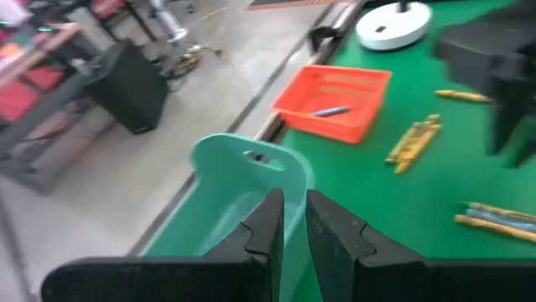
Q1. Suppose a lens blur is added that grows stronger with distance from the camera. Which of the grey-blue crayon @ x=336, y=110 or the blue crayon @ x=496, y=218 would be more blurred?
A1. the grey-blue crayon

Q2. Counting sideways only, which of the grey-blue crayon @ x=336, y=110 or the blue crayon @ x=496, y=218 sits farther from the left side of the frame?
A2. the blue crayon

Q3. Sweeping your eyes across this photo in one direction, from which side, left or right, should you start so that the blue crayon @ x=496, y=218 is seen before the grey-blue crayon @ x=336, y=110?
A3. right

Q4. If the image is covered over from the top downward, is the blue crayon @ x=496, y=218 hidden before the grey-blue crayon @ x=336, y=110?
A4. no

